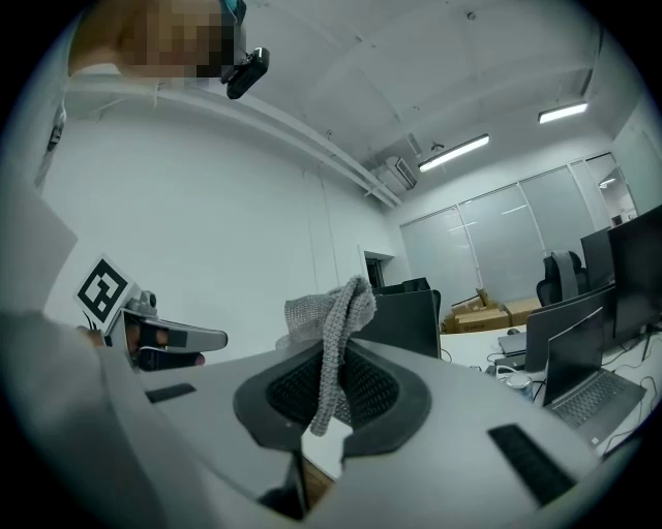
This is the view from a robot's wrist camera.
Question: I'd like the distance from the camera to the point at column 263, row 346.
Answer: Roughly 103 cm.

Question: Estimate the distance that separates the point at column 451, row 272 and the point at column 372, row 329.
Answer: Roughly 254 cm.

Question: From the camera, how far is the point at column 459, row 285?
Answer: 224 cm from the camera.

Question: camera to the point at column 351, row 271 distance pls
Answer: I'd say 196 cm.

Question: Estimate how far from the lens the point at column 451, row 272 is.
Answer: Depth: 235 cm.

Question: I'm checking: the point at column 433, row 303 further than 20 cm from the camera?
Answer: yep

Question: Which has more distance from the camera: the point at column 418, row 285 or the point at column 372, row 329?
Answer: My answer is the point at column 418, row 285.

